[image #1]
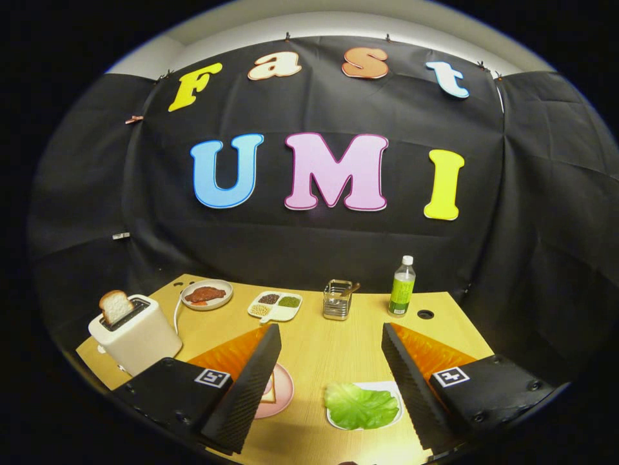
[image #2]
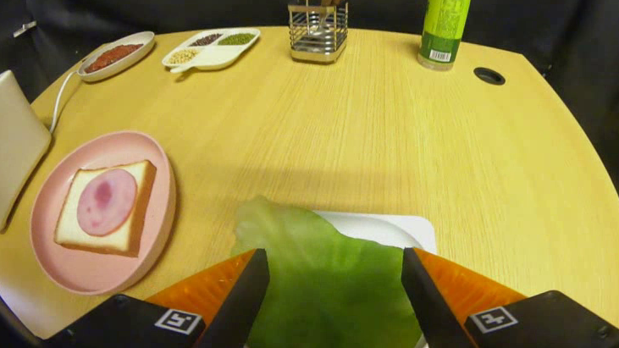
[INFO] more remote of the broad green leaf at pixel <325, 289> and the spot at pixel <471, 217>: spot at pixel <471, 217>
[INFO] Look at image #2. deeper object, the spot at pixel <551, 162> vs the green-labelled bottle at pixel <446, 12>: green-labelled bottle at pixel <446, 12>
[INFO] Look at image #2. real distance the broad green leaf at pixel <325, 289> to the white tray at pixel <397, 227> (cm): 7.7
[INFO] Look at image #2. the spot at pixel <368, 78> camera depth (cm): 35.9
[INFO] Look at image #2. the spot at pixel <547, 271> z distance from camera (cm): 15.8
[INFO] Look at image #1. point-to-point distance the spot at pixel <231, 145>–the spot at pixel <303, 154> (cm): 29.5
